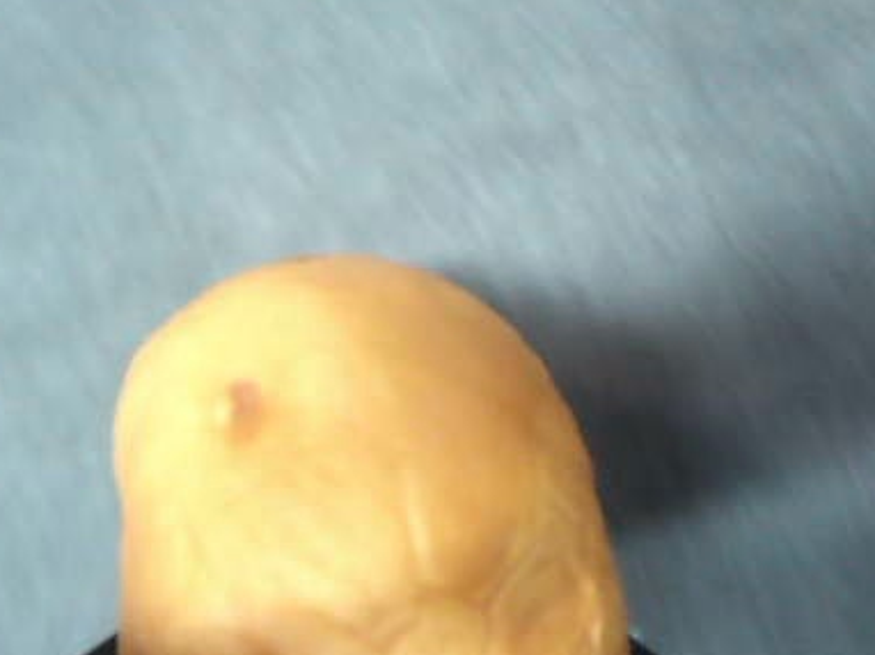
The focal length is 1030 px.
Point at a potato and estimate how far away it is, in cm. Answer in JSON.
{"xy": [363, 589], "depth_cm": 8.4}
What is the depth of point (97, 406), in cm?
14.6
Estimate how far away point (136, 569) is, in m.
0.097
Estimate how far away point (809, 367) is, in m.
0.149
